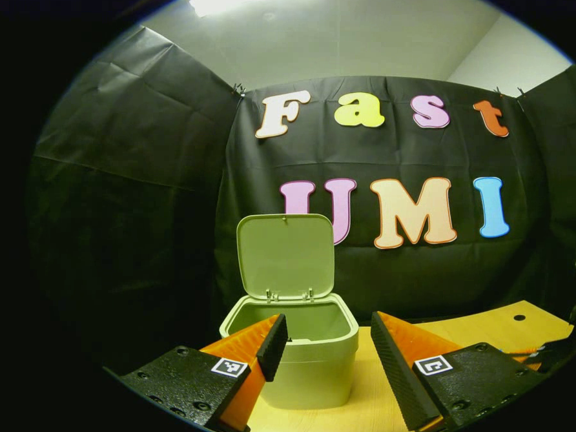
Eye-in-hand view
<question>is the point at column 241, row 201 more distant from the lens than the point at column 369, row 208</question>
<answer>Yes.</answer>
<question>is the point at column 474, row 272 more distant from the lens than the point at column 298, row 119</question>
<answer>No.</answer>
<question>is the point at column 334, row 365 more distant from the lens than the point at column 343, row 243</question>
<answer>No.</answer>
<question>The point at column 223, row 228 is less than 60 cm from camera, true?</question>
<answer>No.</answer>
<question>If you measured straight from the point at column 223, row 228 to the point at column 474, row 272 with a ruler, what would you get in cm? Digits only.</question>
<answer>113.2</answer>
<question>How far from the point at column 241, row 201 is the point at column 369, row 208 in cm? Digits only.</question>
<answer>56.8</answer>
